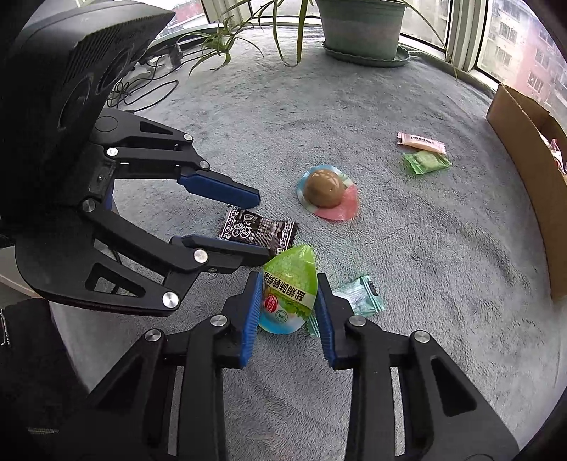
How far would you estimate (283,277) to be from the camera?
110mm

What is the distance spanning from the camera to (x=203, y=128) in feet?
0.730

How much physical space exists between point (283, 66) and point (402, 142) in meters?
0.228

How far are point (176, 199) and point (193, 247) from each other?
0.098m

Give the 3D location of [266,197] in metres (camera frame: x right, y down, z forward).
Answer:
(-0.013, -0.020, 0.164)

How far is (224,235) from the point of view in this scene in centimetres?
14.5

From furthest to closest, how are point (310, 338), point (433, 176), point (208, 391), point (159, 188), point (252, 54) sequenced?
point (252, 54) → point (159, 188) → point (433, 176) → point (310, 338) → point (208, 391)

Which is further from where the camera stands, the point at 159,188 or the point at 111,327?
the point at 159,188

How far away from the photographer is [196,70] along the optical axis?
13.29 inches

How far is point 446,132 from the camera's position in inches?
6.63

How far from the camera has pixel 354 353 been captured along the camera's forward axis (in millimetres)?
64

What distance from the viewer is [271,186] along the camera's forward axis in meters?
0.168

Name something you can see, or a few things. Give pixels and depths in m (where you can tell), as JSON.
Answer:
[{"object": "cardboard box", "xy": [524, 159]}, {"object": "small teal candy", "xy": [360, 296], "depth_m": 0.117}, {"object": "black snack packet", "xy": [258, 230], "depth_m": 0.142}, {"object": "green egg-shaped packet", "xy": [289, 290], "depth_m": 0.105}]

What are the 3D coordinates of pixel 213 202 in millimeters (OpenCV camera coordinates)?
(-58, -18, 170)

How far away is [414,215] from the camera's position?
137 mm

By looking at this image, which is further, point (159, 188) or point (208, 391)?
point (159, 188)

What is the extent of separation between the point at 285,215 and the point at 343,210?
0.133 ft

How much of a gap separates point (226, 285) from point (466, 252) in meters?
0.173
